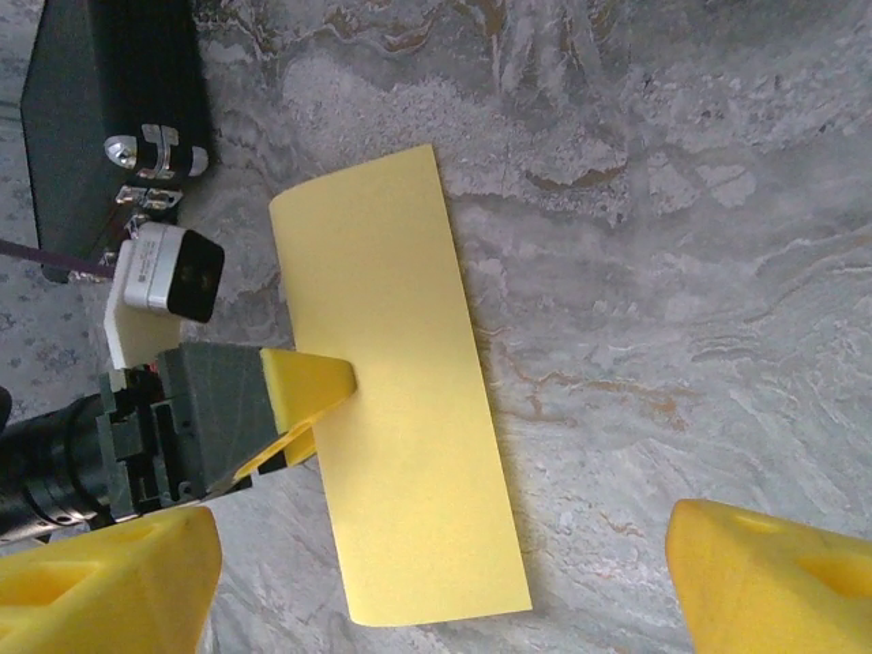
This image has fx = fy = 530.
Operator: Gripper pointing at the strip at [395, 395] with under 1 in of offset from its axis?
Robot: No.
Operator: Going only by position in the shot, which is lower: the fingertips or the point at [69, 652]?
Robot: The point at [69, 652].
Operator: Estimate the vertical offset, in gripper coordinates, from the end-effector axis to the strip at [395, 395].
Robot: Down: 2.4 in.
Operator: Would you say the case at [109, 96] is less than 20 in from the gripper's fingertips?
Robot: Yes.
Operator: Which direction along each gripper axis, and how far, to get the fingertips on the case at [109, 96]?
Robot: Left: 8.3 in, up: 2.5 in, forward: 11.9 in.
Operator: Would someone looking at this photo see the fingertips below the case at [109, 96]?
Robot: Yes.
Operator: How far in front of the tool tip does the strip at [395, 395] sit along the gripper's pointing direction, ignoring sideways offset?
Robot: 5.4 in.
